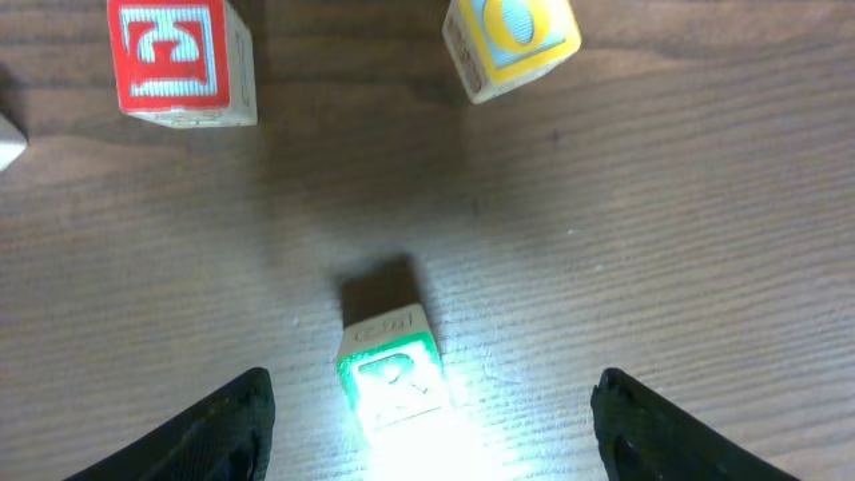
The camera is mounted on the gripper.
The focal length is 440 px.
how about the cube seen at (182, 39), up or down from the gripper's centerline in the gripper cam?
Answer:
The gripper, to aim squarely at the cube seen at (182, 39), must move in the image up.
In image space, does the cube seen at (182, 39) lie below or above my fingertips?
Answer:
In the picture, the cube seen at (182, 39) is above the fingertips.
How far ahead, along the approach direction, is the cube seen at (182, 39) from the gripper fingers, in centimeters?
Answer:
In the pointing direction, the distance still to close between the jaws and the cube seen at (182, 39) is 5.5 centimeters.
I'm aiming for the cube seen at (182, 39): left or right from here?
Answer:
Relative to the end effector, the cube seen at (182, 39) falls on the left.
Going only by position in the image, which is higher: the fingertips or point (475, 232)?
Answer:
Point (475, 232) is higher in the image.
